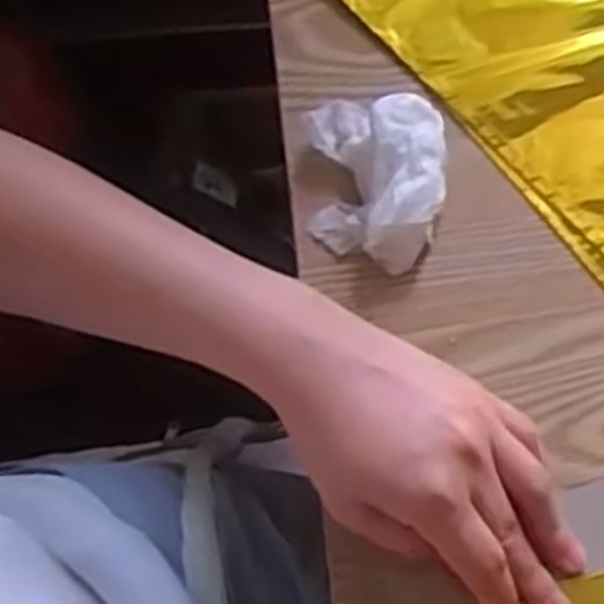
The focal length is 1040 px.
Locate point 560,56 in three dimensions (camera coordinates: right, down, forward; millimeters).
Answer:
(124, -118, 492)

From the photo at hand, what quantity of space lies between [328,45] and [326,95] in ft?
0.091

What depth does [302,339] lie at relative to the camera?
398 millimetres

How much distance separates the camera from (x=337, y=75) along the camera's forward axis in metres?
0.499

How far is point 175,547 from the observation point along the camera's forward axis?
585mm

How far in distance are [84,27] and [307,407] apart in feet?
3.824

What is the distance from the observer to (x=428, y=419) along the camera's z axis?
0.384 m

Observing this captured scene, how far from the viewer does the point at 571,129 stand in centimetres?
47.5

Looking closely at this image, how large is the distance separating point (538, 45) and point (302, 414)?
225 mm

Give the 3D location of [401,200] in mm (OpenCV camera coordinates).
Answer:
(44, -44, 452)

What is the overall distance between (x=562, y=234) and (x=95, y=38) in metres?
1.113

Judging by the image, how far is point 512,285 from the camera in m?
0.457

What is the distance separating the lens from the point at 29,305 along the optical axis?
17.45 inches

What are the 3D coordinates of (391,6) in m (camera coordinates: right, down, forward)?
(0.044, -0.143, 0.508)

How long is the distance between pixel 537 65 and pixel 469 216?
3.36 inches

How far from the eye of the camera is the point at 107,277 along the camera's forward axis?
1.347 feet

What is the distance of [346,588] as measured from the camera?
0.421m

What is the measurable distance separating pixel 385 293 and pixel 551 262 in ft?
0.250
